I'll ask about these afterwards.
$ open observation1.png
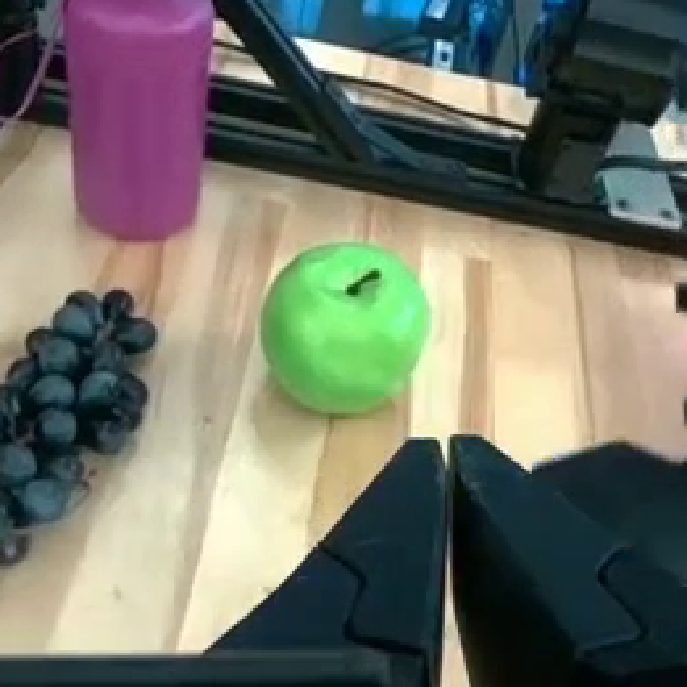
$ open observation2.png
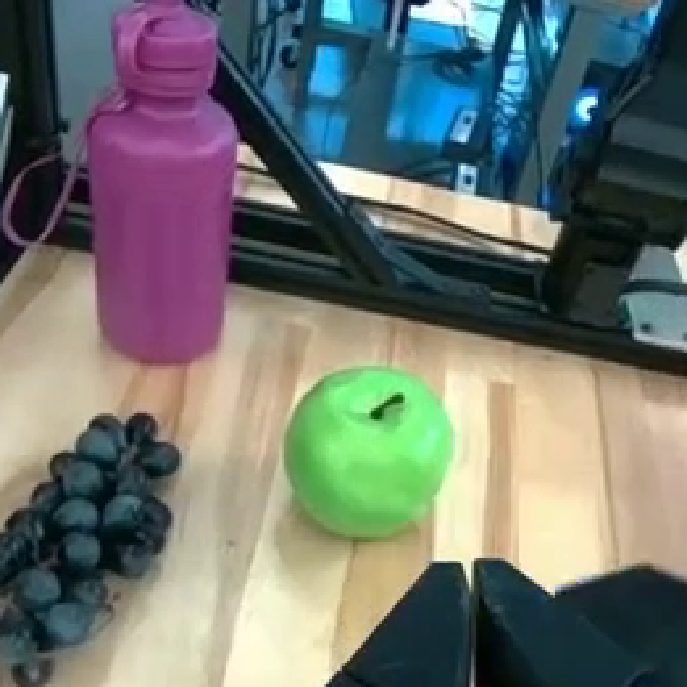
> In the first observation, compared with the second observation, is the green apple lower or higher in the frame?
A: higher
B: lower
A: higher
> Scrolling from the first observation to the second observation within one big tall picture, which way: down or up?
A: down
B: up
B: up
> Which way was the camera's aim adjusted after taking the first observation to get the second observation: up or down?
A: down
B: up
B: up
